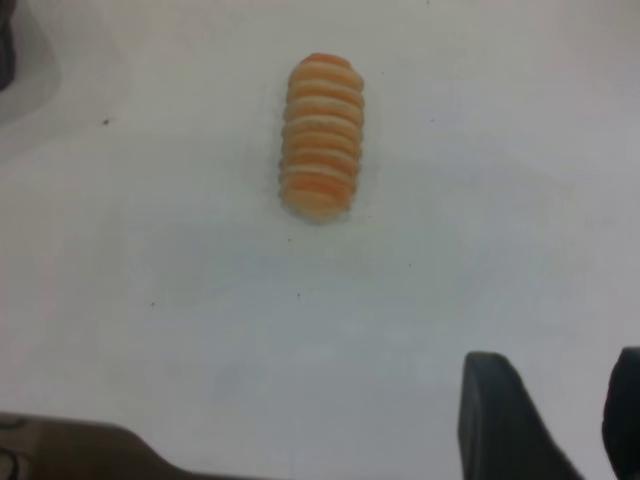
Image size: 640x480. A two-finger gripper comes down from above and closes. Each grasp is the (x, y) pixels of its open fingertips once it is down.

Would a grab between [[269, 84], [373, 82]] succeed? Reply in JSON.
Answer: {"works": false, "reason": "off_balance"}

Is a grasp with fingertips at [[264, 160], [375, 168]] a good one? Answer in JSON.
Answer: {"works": true}

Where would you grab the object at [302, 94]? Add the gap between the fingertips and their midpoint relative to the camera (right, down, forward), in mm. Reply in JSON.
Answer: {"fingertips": [[271, 137], [373, 143]], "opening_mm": 83, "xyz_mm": [6, -86, 495]}

